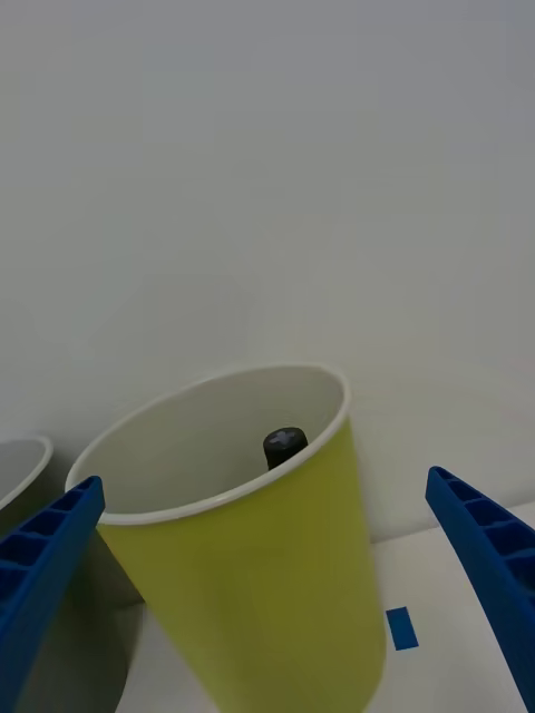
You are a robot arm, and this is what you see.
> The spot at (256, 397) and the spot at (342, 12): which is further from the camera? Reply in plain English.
It's the spot at (256, 397).
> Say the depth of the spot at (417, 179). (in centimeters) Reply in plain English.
Close to 35.5 centimetres.
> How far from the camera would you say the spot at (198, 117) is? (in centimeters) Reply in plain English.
About 33.5 centimetres.
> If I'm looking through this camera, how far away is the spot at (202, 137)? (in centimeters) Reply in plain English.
Looks like 34.0 centimetres.
